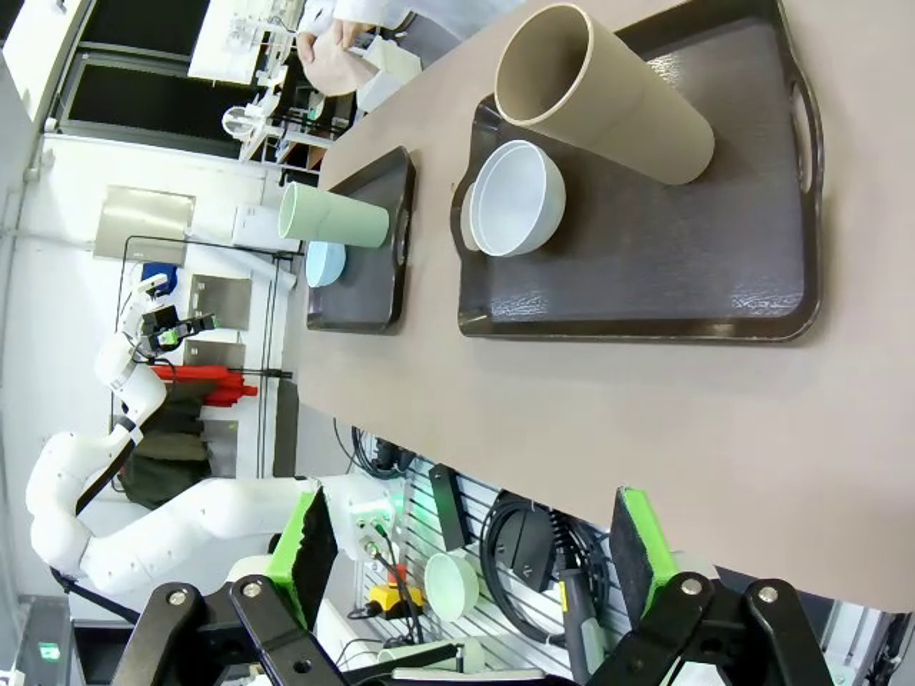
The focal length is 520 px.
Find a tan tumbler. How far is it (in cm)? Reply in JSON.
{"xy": [626, 107], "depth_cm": 27.8}
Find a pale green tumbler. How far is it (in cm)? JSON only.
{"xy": [312, 215], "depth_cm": 70.8}
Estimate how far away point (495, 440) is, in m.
0.551
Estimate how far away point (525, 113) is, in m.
0.314
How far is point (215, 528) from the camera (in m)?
0.785
